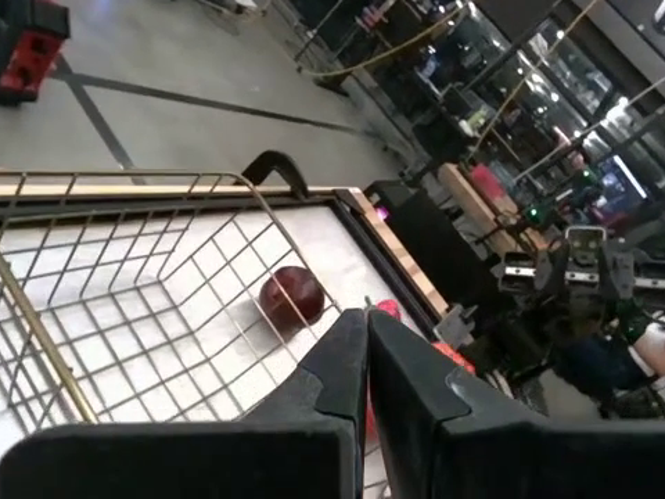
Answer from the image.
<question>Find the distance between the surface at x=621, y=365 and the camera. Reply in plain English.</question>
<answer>It's 2249 mm away.</answer>
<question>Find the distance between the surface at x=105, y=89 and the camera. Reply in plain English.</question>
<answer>It's 2017 mm away.</answer>
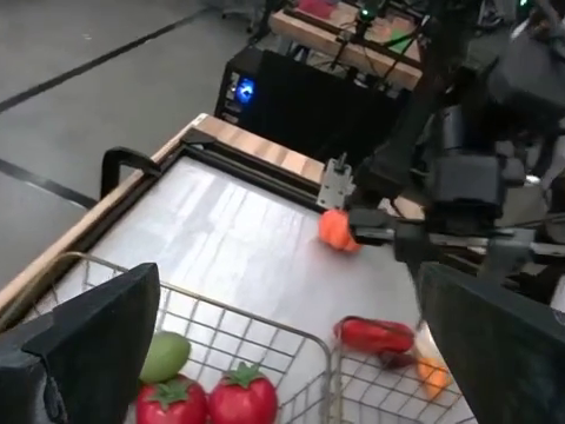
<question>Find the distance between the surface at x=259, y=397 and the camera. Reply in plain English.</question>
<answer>It's 355 mm away.</answer>
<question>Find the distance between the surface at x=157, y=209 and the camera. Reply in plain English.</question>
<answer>It's 610 mm away.</answer>
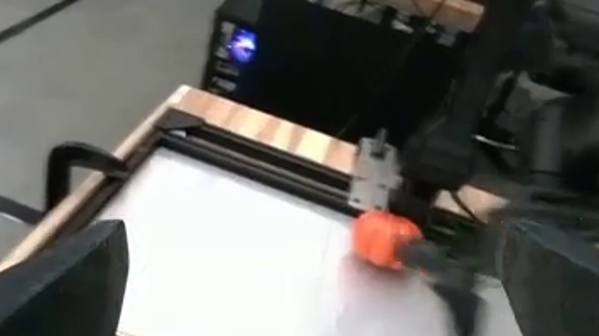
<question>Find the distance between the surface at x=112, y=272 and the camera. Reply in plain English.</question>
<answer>It's 96 mm away.</answer>
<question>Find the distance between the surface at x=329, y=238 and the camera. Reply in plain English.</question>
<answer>It's 716 mm away.</answer>
